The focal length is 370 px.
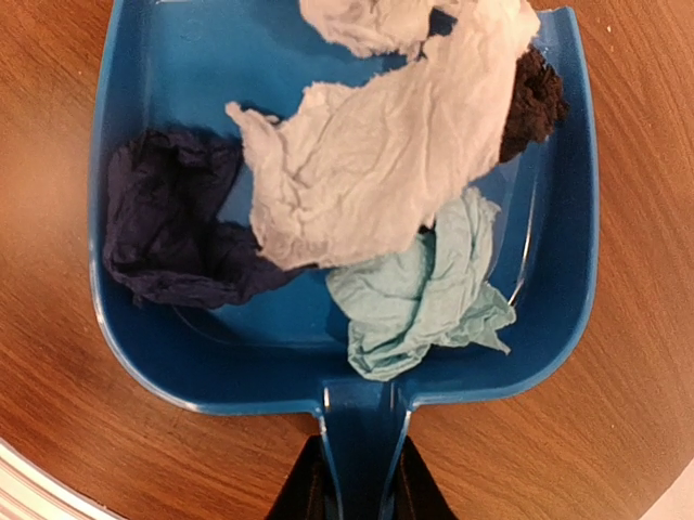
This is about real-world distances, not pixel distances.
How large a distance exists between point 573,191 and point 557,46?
0.143 ft

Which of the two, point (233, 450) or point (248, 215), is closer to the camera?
point (248, 215)

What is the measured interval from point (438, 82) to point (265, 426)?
108 mm

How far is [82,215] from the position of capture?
3.17 inches

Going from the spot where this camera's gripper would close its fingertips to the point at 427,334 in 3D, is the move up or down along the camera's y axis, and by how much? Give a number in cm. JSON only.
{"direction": "up", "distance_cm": 3.8}

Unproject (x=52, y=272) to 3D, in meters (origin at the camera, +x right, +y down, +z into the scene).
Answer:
(-0.087, 0.004, 0.082)

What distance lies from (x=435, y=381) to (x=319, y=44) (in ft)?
0.278

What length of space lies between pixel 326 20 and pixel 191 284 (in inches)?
2.55

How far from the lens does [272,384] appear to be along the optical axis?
76 mm

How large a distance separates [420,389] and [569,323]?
0.133 ft

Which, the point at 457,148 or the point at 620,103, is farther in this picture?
the point at 620,103

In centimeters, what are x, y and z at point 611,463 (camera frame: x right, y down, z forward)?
(16.5, 13.1, 16.9)

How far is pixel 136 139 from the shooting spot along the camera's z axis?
0.236 ft

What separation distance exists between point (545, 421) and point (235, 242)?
0.481 ft

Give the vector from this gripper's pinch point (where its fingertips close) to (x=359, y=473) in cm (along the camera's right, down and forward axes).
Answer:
(0.0, -0.6, -2.0)

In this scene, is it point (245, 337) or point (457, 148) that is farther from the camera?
point (245, 337)

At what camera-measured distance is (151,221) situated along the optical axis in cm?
6.7

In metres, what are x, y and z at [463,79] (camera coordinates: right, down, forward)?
(0.021, -0.034, 0.062)

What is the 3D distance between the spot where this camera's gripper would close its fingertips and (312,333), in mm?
37

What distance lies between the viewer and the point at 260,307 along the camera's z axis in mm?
91

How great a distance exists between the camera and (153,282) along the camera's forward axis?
0.068m

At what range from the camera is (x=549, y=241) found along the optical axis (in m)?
0.093

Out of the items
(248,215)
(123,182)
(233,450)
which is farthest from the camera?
(233,450)

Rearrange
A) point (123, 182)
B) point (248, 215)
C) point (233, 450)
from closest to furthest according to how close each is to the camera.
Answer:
point (123, 182) → point (248, 215) → point (233, 450)

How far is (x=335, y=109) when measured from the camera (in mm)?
72

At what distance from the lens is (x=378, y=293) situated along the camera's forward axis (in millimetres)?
75

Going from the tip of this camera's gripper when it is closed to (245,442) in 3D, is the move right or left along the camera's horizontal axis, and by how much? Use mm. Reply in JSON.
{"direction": "left", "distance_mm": 37}
